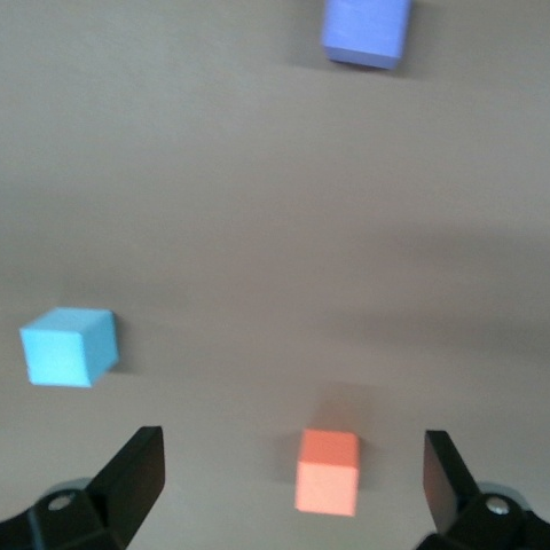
Based on the image, should the gripper go left or right to approach the blue block at (70, 346)?

left

Relative to the orange block at (328, 472), tell me if the blue block at (70, 346) is right or left in the image.

left

If someone slid the orange block at (328, 472) over to the blue block at (70, 346), would it travel up or down in the frame?

up

Would a 400 mm advance of the gripper leave its fingertips short of the spot where they're even with the blue block at (70, 346)? Write 1 for yes and 0 for no.

0

